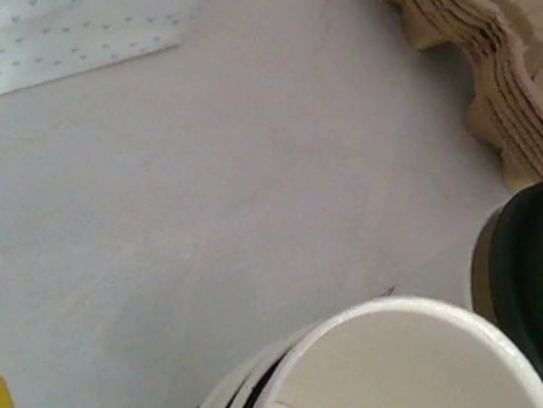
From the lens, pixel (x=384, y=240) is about 36.5 cm away.
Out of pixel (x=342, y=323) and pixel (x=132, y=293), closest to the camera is pixel (x=342, y=323).
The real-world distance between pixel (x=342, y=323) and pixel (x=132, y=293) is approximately 16.3 cm.
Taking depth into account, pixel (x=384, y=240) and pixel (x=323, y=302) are 5.2 cm apart.
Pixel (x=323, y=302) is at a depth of 33.9 cm.
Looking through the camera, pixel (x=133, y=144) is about 33.2 cm away.
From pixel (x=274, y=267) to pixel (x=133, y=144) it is 8.8 cm.
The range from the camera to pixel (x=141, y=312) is 30.7 cm.
